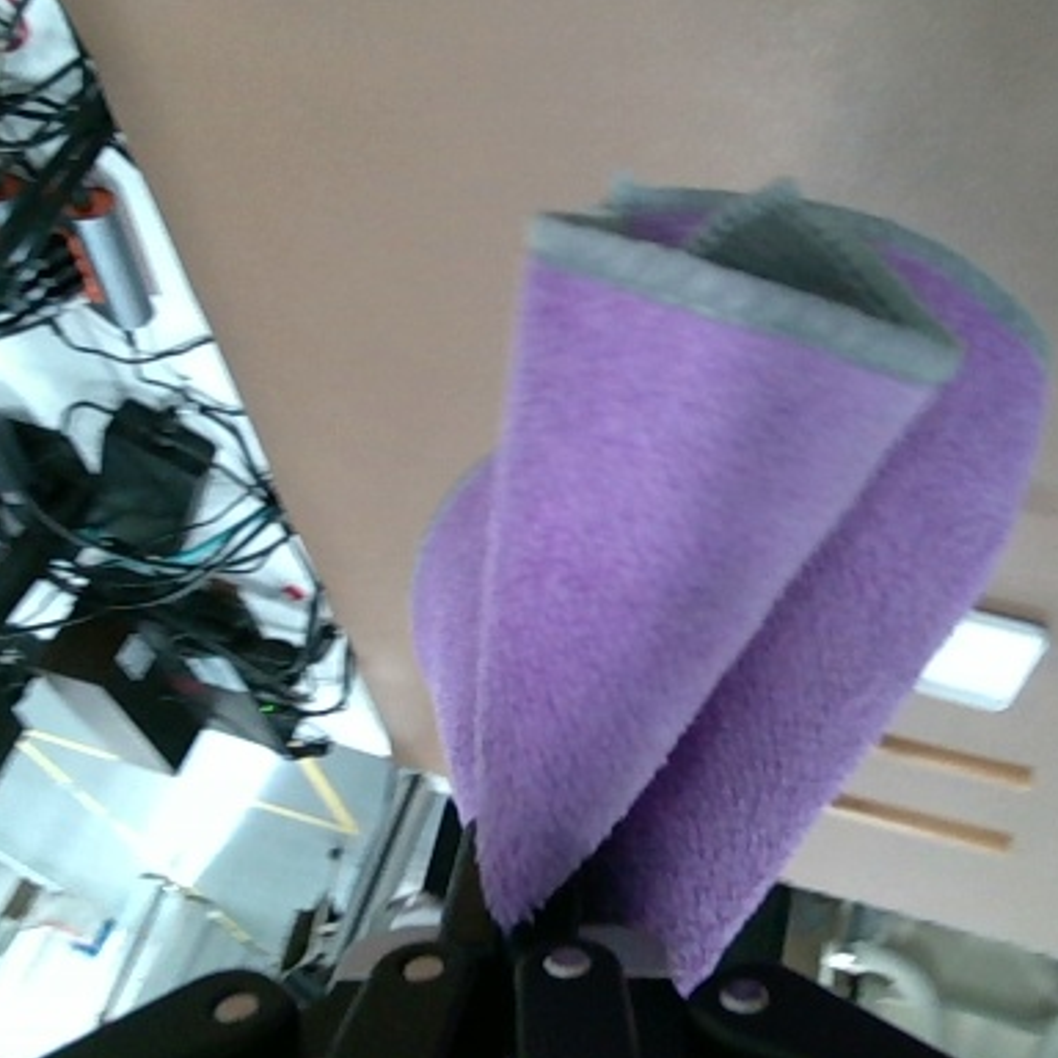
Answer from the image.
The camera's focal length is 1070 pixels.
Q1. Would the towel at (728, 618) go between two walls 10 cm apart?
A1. yes

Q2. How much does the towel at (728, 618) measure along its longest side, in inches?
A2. roughly 3.9 in

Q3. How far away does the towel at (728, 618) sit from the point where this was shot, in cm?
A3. roughly 12.9 cm

